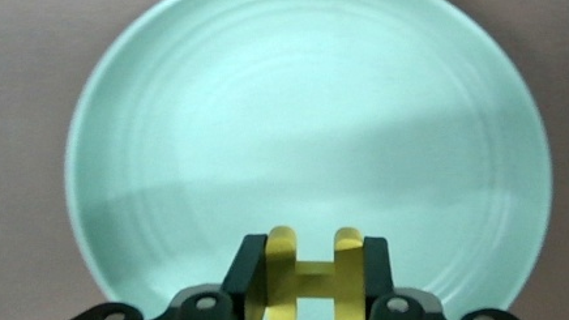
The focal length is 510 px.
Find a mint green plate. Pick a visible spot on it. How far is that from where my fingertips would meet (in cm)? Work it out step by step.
Where the fingertips would meet: pixel (314, 280), depth ≈ 16.4 cm
Mint green plate: pixel (317, 97), depth ≈ 22.0 cm
Forward = object depth - fingertip depth = 22.0 - 16.4 = 5.6 cm
Right of the fingertips ≈ -0.2 cm
Down from the fingertips ≈ -5.9 cm
Straight-line distance = sqrt(forward^2 + right^2 + down^2) = sqrt(5.6^2 + (-0.2)^2 + (-5.9)^2) = 8.1 cm
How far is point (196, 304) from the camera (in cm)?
11.7
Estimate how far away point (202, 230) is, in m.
0.238
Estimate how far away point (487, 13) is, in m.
0.215
